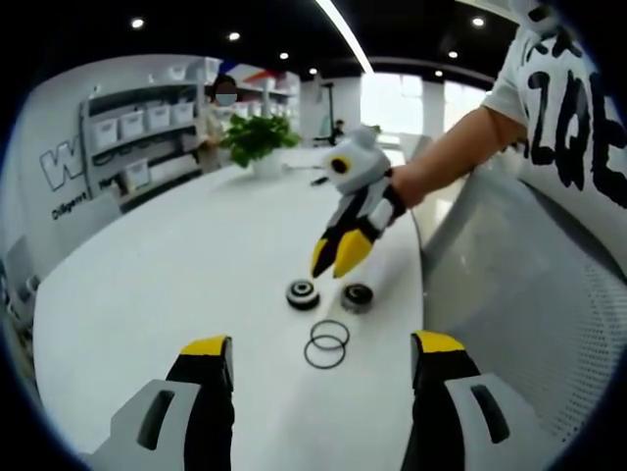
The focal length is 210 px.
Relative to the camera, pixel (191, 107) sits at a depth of 65.5 in.
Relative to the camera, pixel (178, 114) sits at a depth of 61.4 in.
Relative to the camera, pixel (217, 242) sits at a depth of 16.2 in.
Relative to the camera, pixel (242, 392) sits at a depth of 6.1 in.
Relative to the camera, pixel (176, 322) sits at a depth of 8.9 in.
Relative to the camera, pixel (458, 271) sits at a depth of 10.2 in.
